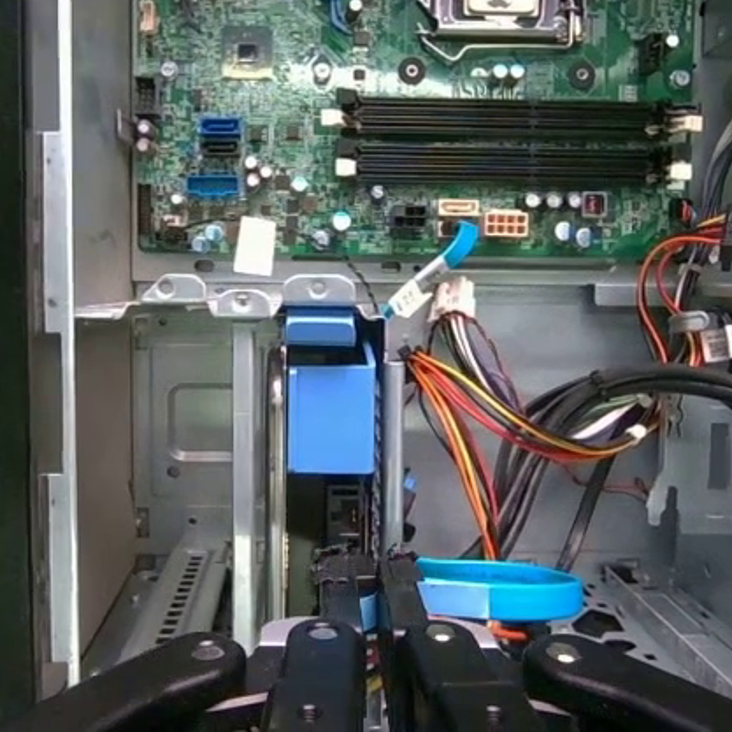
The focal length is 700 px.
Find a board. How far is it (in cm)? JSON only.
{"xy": [244, 48], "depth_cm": 30.2}
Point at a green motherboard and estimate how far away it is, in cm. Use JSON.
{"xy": [374, 69], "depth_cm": 30.4}
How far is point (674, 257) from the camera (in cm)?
31.0
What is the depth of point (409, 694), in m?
0.108
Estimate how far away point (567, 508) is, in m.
0.328
